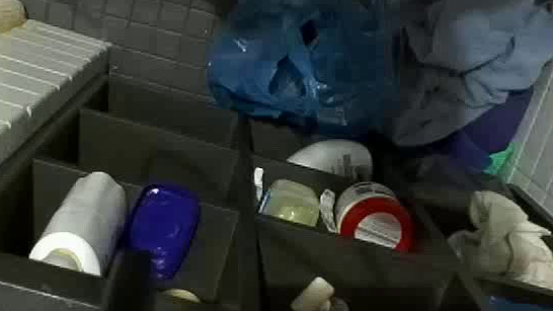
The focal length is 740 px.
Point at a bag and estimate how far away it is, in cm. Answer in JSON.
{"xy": [300, 50], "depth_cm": 122.0}
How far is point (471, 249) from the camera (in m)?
1.093
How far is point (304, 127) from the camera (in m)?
1.341
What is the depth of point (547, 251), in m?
1.120
